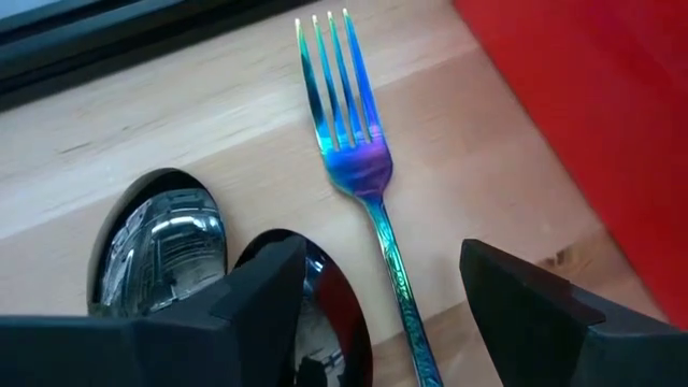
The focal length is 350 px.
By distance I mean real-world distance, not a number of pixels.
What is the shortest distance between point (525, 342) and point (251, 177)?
0.324 ft

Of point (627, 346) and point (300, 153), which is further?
point (300, 153)

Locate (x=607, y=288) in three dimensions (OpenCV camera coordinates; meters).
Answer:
(0.089, 0.031, 0.117)

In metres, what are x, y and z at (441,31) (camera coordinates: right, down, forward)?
(0.040, -0.070, 0.147)

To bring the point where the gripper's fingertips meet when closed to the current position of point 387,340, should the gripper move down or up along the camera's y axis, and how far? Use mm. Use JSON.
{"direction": "down", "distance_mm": 27}

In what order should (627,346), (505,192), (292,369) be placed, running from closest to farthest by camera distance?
1. (627,346)
2. (292,369)
3. (505,192)

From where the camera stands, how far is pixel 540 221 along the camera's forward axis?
0.12 metres

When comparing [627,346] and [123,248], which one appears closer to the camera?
[627,346]

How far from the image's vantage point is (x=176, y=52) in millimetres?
143

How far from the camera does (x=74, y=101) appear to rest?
13.6cm

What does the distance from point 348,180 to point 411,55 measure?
0.205 feet

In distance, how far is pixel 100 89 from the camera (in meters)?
0.14

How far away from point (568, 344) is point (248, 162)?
109 mm

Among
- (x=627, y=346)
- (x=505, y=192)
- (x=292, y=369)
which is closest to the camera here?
(x=627, y=346)

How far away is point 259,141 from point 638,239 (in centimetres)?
13.5

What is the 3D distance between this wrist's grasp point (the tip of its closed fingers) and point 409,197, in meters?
0.03

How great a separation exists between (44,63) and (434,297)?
6.54 inches

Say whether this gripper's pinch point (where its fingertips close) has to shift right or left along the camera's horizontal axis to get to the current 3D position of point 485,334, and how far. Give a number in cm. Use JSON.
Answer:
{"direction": "right", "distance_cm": 2.6}

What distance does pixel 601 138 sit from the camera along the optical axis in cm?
11.3

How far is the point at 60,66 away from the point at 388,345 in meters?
0.16

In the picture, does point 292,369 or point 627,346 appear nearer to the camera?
point 627,346

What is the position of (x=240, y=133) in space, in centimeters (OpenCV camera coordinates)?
(-4.1, -2.4, 13.3)

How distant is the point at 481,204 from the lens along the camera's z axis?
125mm

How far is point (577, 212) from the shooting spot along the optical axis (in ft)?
0.41

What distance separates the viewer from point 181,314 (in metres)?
0.06

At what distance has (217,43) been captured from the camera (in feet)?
0.47

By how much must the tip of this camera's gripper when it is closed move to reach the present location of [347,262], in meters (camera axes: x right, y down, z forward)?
(-0.010, 0.004, 0.010)
